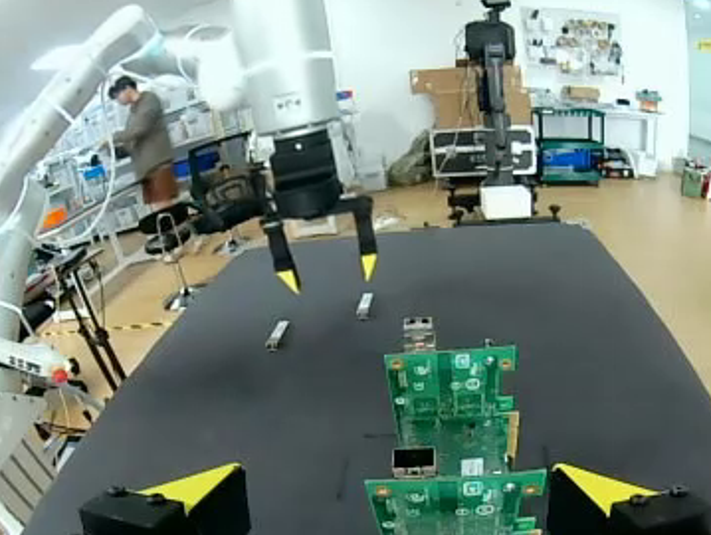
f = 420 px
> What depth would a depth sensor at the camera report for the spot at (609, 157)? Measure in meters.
roughly 3.39 metres
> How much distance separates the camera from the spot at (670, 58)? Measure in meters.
roughly 3.02 metres
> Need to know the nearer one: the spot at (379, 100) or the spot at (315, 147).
the spot at (315, 147)
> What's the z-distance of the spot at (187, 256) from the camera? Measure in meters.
roughly 3.40 metres
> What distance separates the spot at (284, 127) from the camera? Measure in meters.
roughly 0.42 metres
